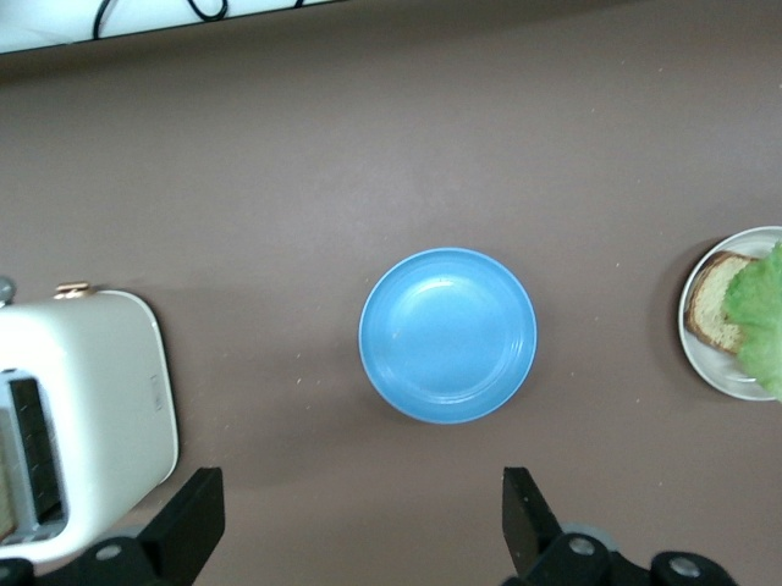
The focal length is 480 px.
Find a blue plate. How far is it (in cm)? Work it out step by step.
Pixel: (446, 330)
Endpoints: (359, 335), (535, 335)
Size in pixels = 535 - 359 = 176 px
True size ≈ 19.8 cm
Distance from the camera = focal length × true size / size in pixels = 480 × 19.8 / 176 = 54.0 cm
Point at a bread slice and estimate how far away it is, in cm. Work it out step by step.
Pixel: (704, 316)
Endpoints: (710, 345), (725, 251)
Size in pixels = √((725 - 710)² + (345 - 251)²) = 95 px
True size ≈ 10.8 cm
Distance from the camera = focal length × true size / size in pixels = 480 × 10.8 / 95 = 54.6 cm
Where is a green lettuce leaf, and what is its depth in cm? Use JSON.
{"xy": [753, 296], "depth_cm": 51.0}
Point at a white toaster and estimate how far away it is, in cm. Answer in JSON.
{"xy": [88, 421], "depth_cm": 40.3}
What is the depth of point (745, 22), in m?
0.53
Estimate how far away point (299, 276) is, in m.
0.55
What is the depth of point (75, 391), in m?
0.40
